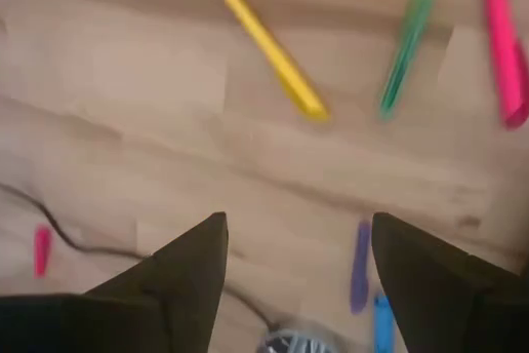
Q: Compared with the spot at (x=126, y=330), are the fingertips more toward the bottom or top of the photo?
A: top
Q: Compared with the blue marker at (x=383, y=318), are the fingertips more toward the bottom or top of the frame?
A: top
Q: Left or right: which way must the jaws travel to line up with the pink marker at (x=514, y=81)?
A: right
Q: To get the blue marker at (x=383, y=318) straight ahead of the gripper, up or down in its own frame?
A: down
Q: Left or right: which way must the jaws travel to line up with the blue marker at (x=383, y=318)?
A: right
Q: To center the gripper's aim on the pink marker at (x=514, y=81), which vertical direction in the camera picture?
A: up
